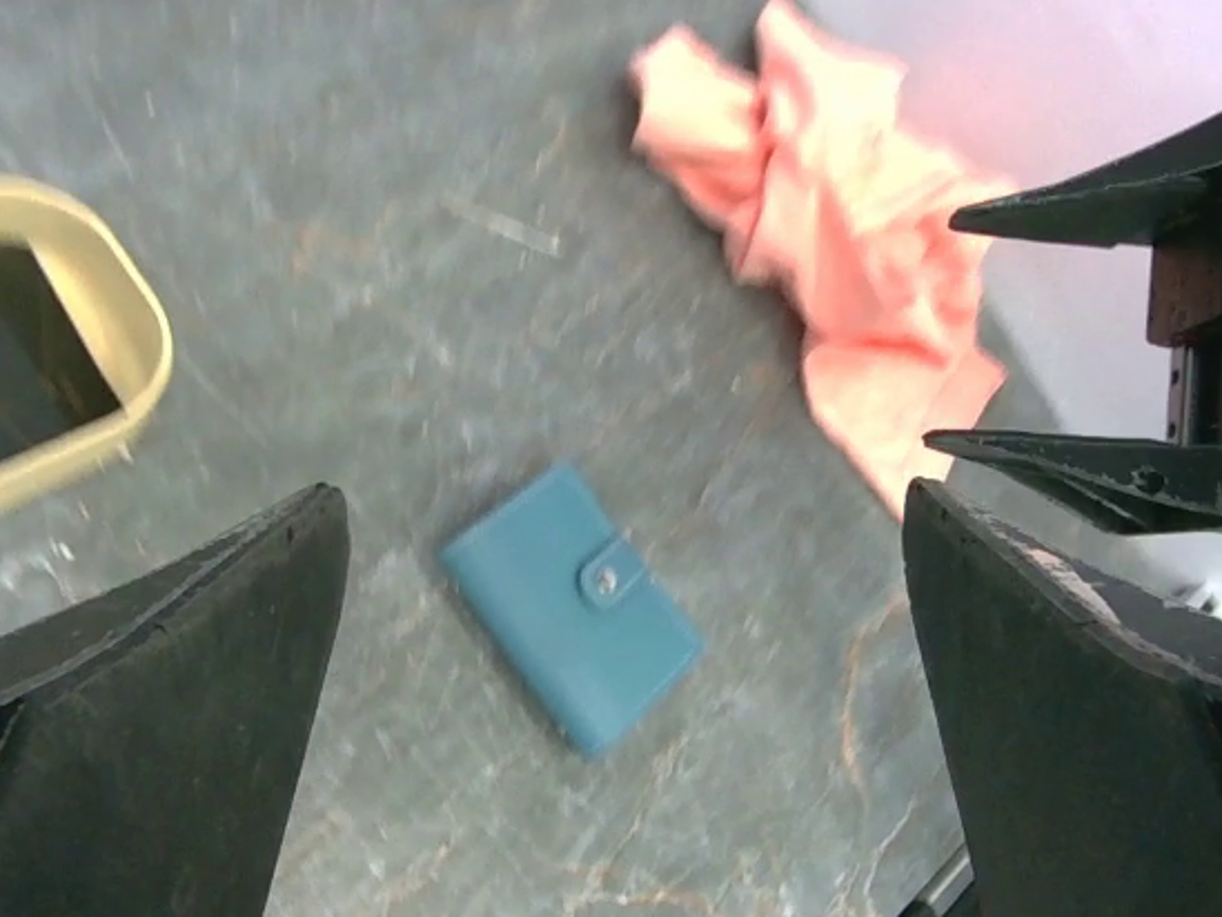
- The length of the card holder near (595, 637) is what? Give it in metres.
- Roughly 0.103 m.
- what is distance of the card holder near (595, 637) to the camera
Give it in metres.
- Roughly 0.398 m.
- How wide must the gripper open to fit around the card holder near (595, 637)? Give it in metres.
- Roughly 0.073 m.
